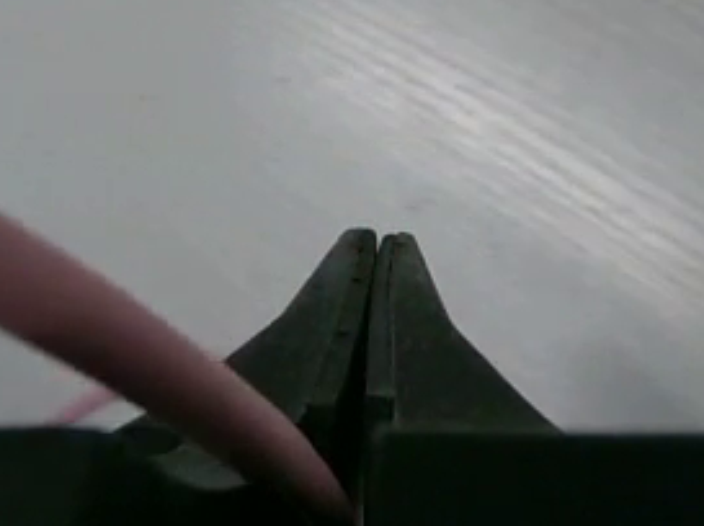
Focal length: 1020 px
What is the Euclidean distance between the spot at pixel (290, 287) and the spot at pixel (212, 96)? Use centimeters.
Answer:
6.2 centimeters
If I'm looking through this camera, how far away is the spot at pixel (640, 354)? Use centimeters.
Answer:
Maybe 24.3 centimeters.
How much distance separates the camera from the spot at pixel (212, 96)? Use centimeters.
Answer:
Looks like 29.5 centimeters.
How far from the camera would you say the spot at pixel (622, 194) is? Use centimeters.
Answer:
The spot at pixel (622, 194) sits about 24.8 centimeters away.
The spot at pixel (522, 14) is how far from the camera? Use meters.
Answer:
I'd say 0.261 meters.
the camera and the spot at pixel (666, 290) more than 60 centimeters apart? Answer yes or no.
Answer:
No.
